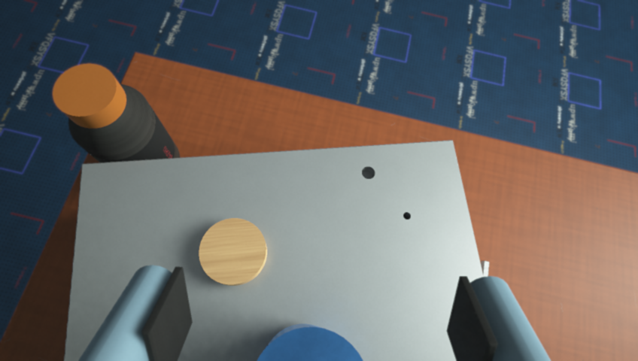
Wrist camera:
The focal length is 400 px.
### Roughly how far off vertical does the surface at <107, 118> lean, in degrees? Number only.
0

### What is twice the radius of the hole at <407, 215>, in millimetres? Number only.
4

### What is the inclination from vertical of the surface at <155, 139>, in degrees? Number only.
0

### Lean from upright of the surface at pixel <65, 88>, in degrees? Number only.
90

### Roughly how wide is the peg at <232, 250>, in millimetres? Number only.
32

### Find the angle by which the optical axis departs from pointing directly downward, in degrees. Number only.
19

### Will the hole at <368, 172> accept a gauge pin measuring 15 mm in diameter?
No.

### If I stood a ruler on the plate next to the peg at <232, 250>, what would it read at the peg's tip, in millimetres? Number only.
8

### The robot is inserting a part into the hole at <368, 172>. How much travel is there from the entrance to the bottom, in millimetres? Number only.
7

